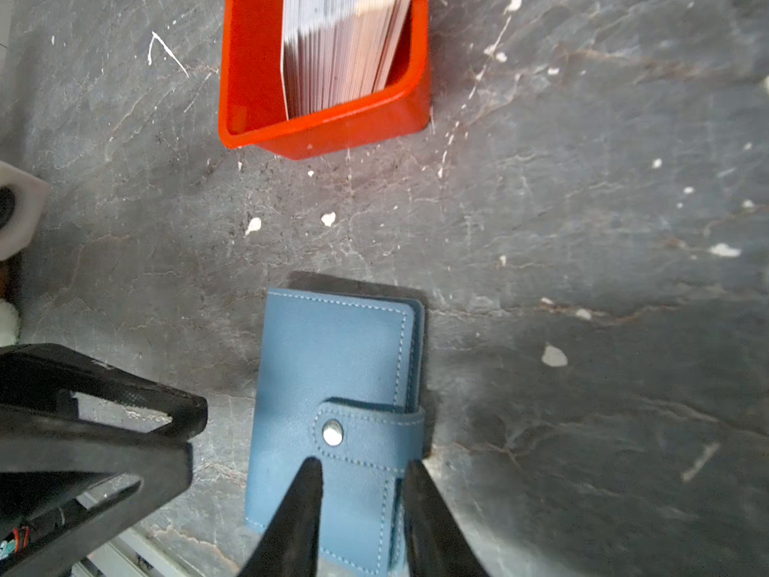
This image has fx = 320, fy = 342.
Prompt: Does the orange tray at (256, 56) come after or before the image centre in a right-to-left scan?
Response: After.

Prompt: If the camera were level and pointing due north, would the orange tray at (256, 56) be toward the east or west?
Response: West.

